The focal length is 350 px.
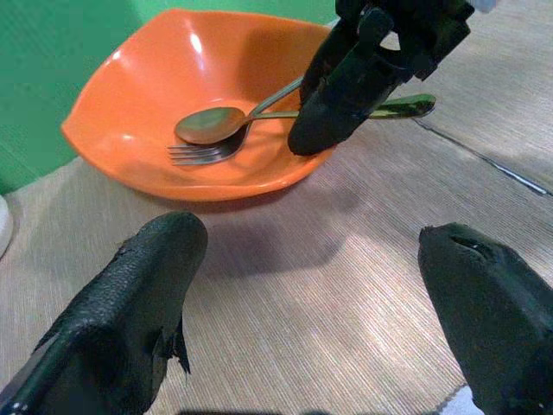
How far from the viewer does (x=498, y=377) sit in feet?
0.221

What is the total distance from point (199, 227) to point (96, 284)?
36 millimetres

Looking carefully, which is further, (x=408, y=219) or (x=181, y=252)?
(x=408, y=219)

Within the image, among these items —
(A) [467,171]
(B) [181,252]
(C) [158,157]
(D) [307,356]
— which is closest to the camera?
(B) [181,252]

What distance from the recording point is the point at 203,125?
0.288m

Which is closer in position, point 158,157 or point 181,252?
point 181,252

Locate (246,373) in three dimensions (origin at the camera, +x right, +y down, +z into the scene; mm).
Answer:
(-17, 84, 179)

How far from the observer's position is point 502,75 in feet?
0.877

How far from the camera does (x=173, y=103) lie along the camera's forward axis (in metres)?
0.302

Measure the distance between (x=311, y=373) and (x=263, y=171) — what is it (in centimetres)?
13.5

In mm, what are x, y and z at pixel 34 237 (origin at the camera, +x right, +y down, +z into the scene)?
(-196, 23, 279)

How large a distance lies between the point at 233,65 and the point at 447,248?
0.883 ft

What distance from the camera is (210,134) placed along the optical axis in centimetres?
27.9

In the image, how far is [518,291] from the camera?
6.4 centimetres

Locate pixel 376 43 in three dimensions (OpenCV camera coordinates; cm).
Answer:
(4.0, -6.8, 14.3)

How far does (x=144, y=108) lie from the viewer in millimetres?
287

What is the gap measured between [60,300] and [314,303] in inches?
6.85

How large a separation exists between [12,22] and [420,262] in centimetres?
31.7

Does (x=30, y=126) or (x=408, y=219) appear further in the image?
(x=30, y=126)

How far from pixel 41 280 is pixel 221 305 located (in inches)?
5.75

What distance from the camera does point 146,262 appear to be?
71mm

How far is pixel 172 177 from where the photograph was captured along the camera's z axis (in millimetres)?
248

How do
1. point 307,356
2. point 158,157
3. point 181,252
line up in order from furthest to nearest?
point 158,157
point 307,356
point 181,252
